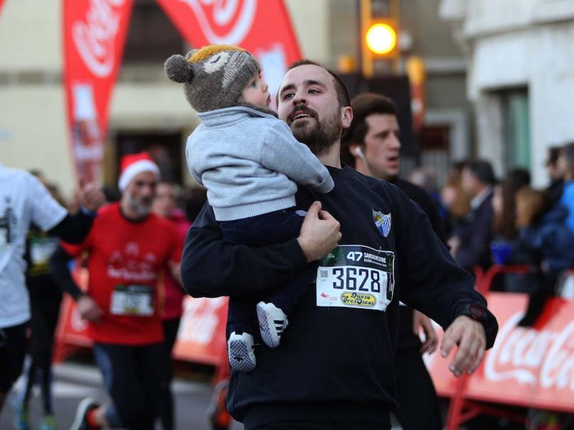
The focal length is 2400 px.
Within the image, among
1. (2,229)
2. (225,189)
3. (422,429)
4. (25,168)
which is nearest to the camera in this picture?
(225,189)

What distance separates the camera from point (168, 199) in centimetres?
2022

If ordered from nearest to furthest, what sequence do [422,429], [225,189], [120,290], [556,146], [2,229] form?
[225,189] < [422,429] < [2,229] < [120,290] < [556,146]

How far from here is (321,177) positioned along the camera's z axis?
311 inches

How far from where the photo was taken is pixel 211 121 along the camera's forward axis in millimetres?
7828

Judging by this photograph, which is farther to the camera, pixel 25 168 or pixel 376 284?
pixel 25 168

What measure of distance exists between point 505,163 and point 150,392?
74.2 feet

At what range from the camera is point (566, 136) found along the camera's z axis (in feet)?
109

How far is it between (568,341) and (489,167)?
5231 millimetres

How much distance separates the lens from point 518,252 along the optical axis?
19.2 m

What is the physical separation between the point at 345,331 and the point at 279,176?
1.80 ft

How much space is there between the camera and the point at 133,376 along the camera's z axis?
51.6 feet

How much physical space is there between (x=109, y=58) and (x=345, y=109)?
49.5ft

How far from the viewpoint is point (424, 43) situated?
55193mm

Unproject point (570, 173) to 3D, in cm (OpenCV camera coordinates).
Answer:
(234, -34, 1985)

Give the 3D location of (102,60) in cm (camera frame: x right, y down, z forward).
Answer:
(-182, -152, 2361)

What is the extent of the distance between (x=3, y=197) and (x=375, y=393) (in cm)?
622

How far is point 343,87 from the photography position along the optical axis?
8.77m

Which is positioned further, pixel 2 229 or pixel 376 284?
pixel 2 229

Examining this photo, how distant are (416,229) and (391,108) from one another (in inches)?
185

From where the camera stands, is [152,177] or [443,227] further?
[152,177]

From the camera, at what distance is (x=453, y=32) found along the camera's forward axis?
53.6 metres

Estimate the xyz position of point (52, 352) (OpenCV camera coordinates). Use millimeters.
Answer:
(-2004, 1181, 20575)
